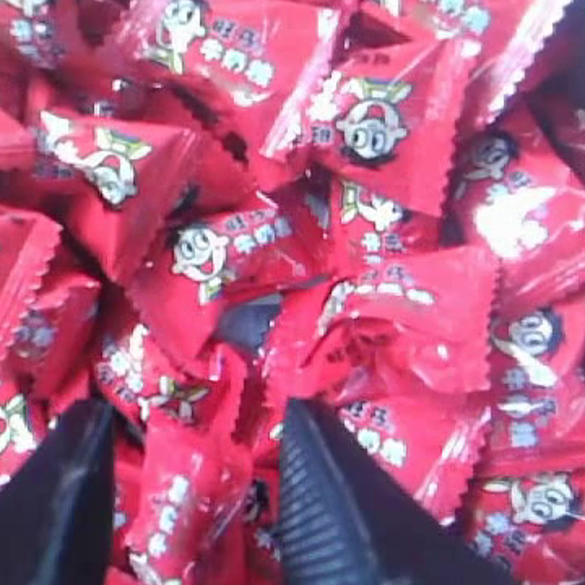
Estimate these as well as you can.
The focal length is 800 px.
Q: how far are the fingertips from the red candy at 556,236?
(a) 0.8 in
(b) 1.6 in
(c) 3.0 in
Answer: (c)
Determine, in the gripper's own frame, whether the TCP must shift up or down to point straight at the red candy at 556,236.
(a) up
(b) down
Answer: (a)
